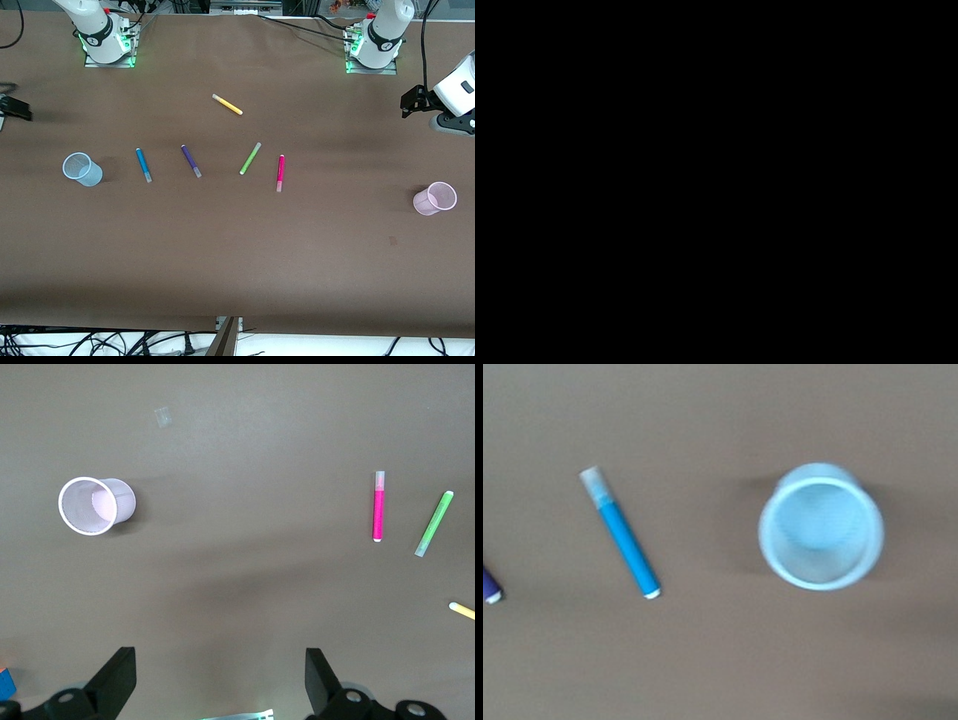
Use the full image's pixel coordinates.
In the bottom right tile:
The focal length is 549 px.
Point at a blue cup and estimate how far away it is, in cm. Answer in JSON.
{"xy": [821, 527], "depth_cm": 50.7}
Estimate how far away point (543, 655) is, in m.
0.572
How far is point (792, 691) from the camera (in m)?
0.587
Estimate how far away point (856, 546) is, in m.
0.472
